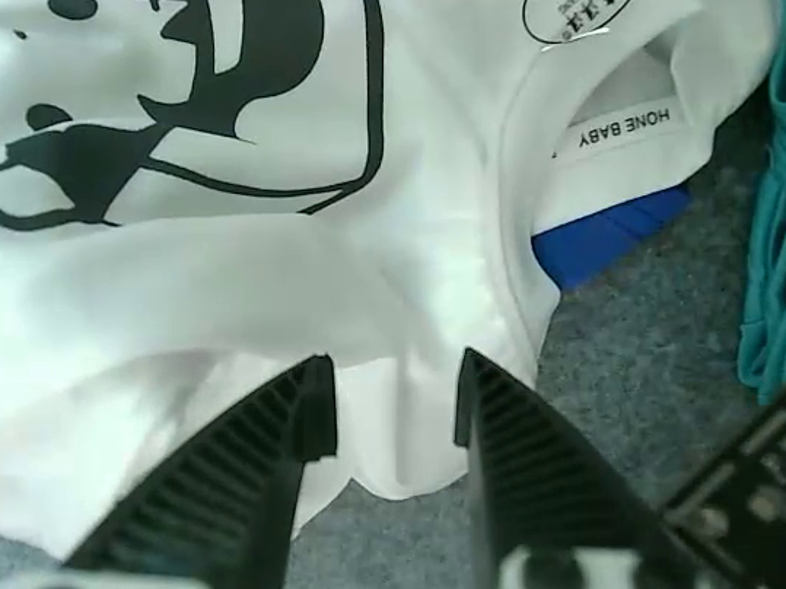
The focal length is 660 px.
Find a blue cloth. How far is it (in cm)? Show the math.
Position in the image: (610, 236)
Opposite edges: (542, 266), (677, 215)
Span in the image = √((677 − 542)² + (266 − 215)²) = 144 px
Physical span ≈ 4.3 cm
Distance = focal length × physical span / span in the image = 660 × 4.3 / 144 = 19.7 cm
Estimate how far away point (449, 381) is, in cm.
17.9
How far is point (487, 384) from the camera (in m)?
0.120
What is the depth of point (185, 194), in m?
0.154
